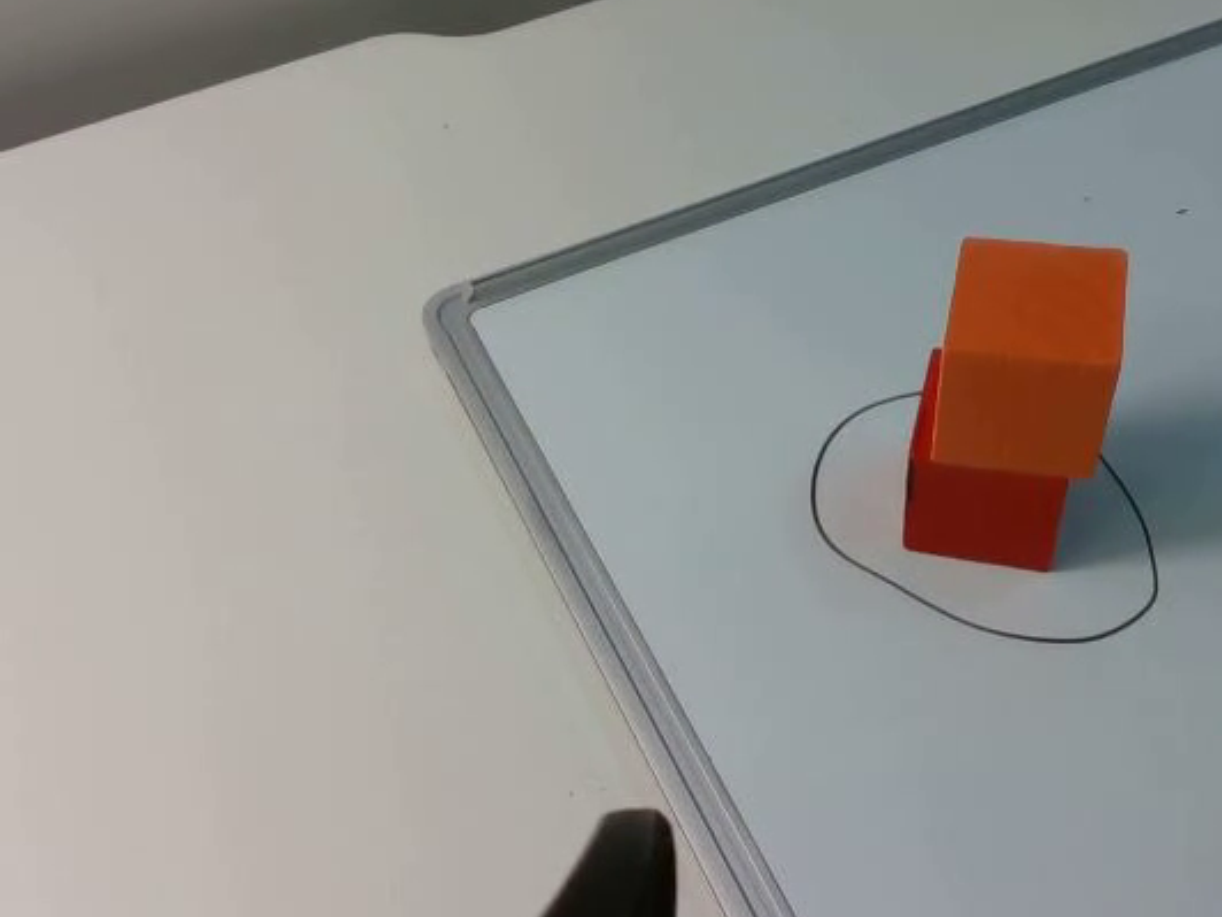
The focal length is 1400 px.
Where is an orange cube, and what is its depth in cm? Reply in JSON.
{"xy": [1034, 334], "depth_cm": 39.9}
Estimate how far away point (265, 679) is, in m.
0.468
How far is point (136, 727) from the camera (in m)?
0.459
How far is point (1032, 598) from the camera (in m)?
0.461
